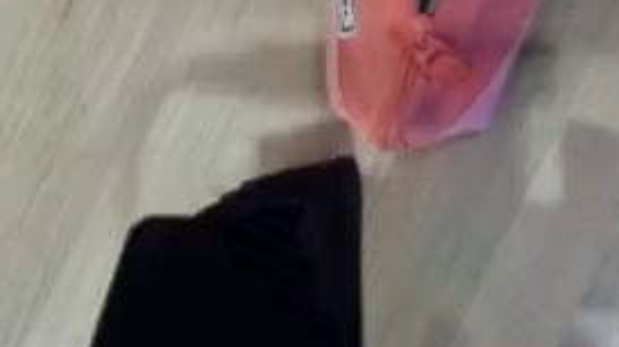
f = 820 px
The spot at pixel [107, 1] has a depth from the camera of 0.401 metres.
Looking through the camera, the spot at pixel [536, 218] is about 0.390 metres away.
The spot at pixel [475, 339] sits 0.394 metres from the camera.
